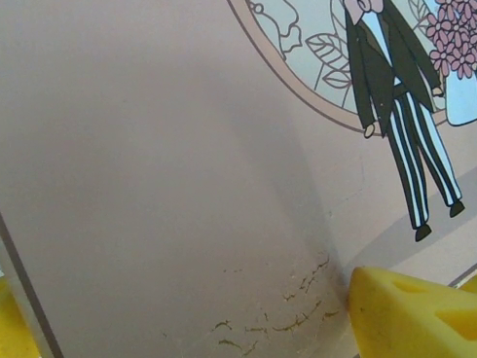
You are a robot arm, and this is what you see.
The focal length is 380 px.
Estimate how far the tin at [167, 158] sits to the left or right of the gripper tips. Around 6 millimetres left.
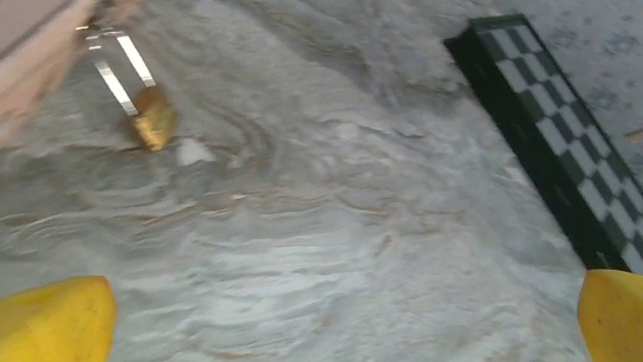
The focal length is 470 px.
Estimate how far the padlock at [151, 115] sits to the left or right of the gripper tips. Around 101 millimetres left.
